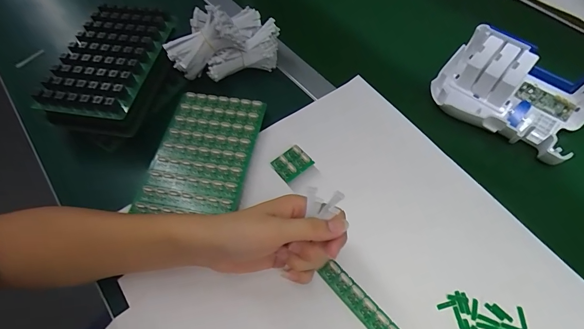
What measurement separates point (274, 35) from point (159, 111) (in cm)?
19.6

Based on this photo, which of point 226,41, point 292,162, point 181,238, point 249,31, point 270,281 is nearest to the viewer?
point 181,238

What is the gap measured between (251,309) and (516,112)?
1.398ft

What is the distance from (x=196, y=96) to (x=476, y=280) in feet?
1.363

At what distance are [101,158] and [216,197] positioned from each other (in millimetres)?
192

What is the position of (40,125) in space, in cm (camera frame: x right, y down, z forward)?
(-33.6, -5.3, 44.0)

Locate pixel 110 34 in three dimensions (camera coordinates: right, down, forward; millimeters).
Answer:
(-243, -175, 442)

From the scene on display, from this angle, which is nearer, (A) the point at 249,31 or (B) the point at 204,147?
(B) the point at 204,147

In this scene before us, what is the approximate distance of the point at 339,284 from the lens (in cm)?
33.3

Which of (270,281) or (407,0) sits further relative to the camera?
(407,0)

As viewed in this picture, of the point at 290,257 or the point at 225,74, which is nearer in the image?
the point at 290,257

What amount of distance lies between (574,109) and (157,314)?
0.585 meters

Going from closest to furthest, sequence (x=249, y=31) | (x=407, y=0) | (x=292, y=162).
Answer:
(x=292, y=162) < (x=249, y=31) < (x=407, y=0)

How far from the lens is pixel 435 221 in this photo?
1.287 ft

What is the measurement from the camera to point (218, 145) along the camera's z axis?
421 mm

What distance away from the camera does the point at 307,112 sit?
462 mm

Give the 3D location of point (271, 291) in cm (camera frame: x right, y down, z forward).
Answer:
(-2.1, 13.4, 34.7)

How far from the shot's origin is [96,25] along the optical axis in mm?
454

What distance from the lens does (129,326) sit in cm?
34.1

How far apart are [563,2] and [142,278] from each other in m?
0.823

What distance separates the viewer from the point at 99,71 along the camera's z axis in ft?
1.340

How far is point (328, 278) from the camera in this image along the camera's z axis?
0.337 metres

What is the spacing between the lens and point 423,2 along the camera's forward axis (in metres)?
1.184
